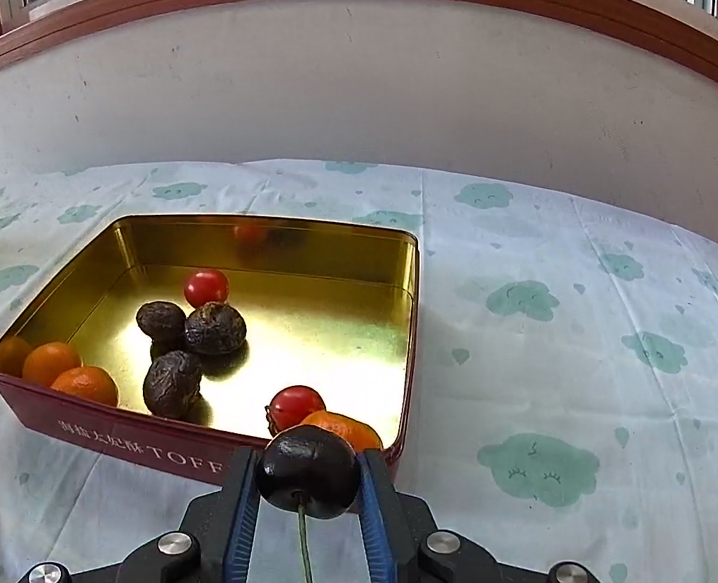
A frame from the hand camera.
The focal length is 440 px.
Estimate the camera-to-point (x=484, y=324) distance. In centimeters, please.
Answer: Roughly 29.7 cm.
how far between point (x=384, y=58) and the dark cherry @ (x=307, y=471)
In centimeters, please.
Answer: Roughly 57.9 cm in a straight line.
